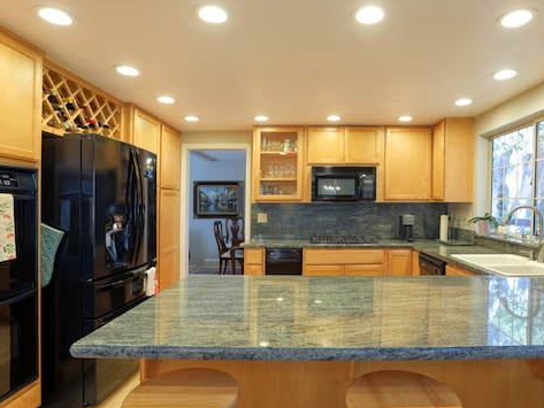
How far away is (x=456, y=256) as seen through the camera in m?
2.47

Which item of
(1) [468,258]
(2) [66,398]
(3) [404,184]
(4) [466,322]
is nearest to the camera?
(4) [466,322]

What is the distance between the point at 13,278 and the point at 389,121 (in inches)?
131

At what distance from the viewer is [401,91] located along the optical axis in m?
2.51

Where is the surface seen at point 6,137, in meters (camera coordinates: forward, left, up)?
(1.83, 1.38, 0.35)

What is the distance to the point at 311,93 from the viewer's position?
2624mm

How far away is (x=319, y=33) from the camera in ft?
5.57

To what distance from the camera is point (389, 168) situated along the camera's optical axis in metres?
3.59

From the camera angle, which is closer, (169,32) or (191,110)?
(169,32)

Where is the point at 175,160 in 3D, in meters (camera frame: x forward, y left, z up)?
(4.05, 1.15, 0.53)

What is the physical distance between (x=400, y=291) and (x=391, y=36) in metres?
1.32

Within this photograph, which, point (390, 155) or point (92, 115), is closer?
point (92, 115)

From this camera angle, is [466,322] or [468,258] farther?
[468,258]

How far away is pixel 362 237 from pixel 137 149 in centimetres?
264

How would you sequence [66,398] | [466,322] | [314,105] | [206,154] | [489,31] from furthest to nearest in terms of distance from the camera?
[206,154] > [314,105] > [66,398] > [489,31] > [466,322]

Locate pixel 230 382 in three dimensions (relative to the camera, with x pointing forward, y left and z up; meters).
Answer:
(1.06, 0.13, -0.58)

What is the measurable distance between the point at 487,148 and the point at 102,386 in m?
3.87

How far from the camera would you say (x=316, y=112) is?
315 cm

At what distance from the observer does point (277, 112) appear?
3193 millimetres

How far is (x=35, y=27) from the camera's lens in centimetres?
181

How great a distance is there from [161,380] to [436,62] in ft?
7.26

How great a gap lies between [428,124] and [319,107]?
4.63 ft

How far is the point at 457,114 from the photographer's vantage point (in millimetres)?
3103
